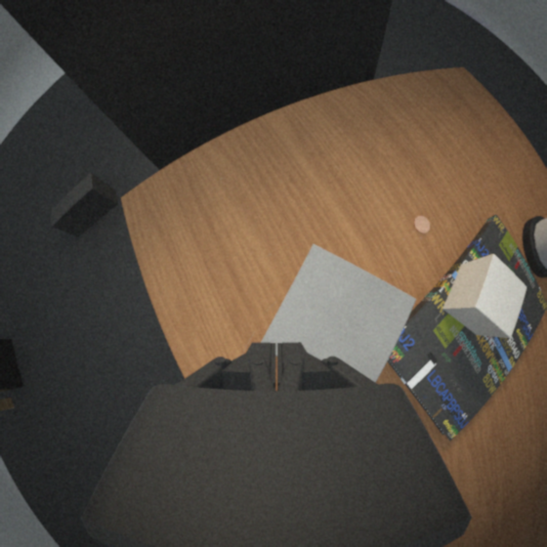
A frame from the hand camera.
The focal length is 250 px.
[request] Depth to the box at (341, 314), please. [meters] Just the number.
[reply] 0.158
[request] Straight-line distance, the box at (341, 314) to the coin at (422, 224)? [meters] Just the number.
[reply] 0.169
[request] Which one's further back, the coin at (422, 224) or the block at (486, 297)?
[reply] coin
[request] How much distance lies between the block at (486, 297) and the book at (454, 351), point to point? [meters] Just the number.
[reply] 0.077
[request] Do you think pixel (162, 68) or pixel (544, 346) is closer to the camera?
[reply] pixel (544, 346)
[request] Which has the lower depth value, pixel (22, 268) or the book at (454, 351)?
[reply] book at (454, 351)
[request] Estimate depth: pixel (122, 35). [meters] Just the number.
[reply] 0.216
